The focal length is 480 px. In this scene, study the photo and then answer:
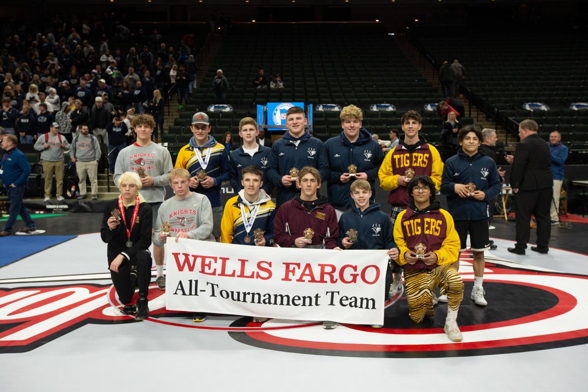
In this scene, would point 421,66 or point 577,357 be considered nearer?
point 577,357

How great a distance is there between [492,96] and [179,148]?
11.1 metres

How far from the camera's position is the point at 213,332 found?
4148mm

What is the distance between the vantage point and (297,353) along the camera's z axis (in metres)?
3.70

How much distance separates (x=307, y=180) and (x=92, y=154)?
8.41 m

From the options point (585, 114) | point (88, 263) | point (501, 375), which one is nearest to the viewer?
point (501, 375)

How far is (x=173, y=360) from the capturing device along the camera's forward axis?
11.8ft

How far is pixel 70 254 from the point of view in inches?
277

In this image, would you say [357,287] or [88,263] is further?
[88,263]

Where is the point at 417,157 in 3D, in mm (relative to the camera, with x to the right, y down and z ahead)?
(1271, -395, 4922)

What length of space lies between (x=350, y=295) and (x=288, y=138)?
180 centimetres

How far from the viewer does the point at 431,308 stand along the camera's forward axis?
4.47 meters

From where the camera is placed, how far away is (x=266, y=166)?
5223mm

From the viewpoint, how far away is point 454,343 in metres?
3.91

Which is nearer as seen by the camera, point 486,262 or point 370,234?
point 370,234

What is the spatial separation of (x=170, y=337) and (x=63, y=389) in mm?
1009

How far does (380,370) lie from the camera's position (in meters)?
3.42

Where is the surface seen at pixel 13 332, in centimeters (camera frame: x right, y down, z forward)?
(-242, 118, 413)

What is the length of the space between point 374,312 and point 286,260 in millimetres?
895

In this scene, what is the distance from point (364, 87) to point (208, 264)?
47.2 ft

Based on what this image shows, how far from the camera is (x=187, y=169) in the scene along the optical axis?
5324 millimetres

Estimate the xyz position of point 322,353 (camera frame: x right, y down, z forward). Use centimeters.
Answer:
(22, 122, 370)

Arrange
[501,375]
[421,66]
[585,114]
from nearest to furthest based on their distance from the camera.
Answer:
[501,375], [585,114], [421,66]
